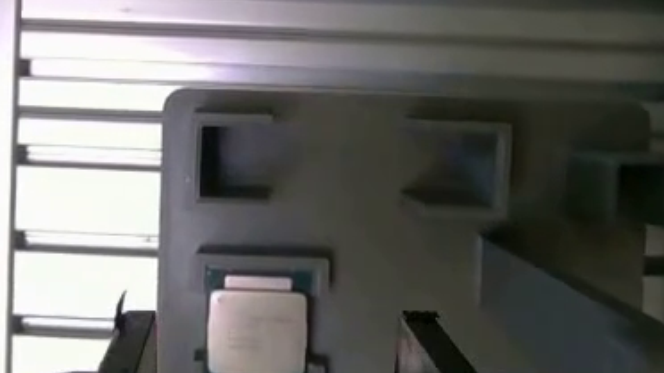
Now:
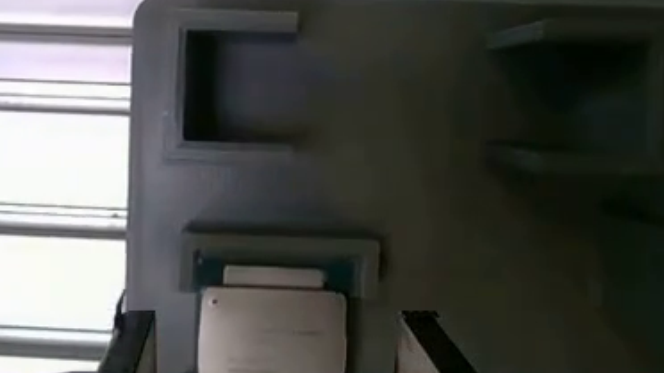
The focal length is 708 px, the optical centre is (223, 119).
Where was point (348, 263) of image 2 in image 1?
[308, 274]
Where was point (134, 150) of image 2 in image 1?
[164, 197]
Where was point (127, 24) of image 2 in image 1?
[159, 108]
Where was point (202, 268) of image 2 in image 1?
[210, 277]
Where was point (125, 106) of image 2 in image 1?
[158, 164]
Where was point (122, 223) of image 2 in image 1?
[155, 246]
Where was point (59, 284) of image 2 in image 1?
[110, 288]
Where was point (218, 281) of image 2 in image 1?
[221, 285]
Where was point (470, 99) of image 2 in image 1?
[392, 162]
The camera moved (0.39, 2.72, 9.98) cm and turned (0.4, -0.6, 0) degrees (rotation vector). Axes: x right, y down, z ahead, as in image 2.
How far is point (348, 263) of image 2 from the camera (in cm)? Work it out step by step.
In image 1: (308, 274)
Lens distortion: small
Corrected for the turn = (308, 274) rotated by (-0.4, 0.6, 0) degrees = (316, 279)
Disparity in x = 316 - 348 = -32 px
Pixels from centre = 316 - 223 = 93 px
Depth = (focal length * move right - pixels from centre * move ahead) / disparity = (708 * 0.39 - 93 * 9.98) / (-32) = (276.12 - 928.14) / (-32) = -652.02 / (-32) = 20.4 cm
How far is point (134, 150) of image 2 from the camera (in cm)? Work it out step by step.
In image 1: (164, 197)
Lens distortion: small
Corrected for the turn = (164, 197) rotated by (-0.4, 0.6, 0) degrees = (171, 202)
Disparity in y = 202 - 150 = 52 px
Pixels from centre = 202 - 119 = 83 px
Depth = (focal length * move down - pixels from centre * move ahead) / disparity = (708 * 2.72 - 83 * 9.98) / 52 = (1925.76 - 828.34) / 52 = 1097.42 / 52 = 21.1 cm
